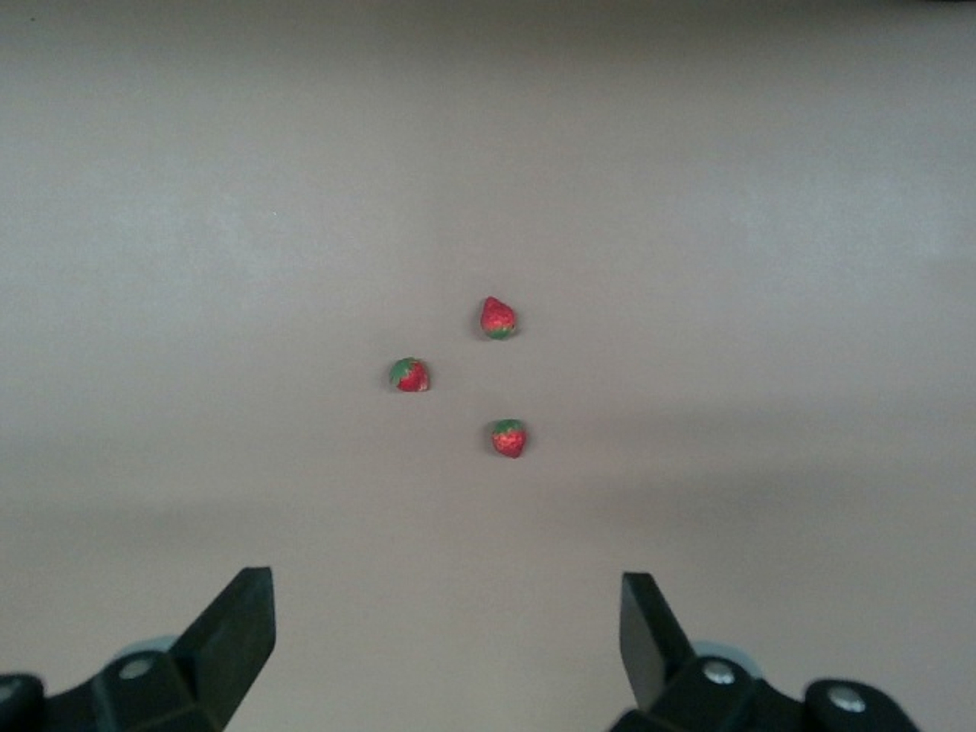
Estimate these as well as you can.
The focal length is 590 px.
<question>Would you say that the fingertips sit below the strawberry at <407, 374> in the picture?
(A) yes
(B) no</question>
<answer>(A) yes</answer>
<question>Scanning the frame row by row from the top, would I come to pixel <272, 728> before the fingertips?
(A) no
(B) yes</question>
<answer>(A) no</answer>
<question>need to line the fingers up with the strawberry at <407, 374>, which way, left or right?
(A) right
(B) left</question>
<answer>(B) left</answer>
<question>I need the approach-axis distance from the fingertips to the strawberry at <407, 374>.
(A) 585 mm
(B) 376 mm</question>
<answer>(B) 376 mm</answer>
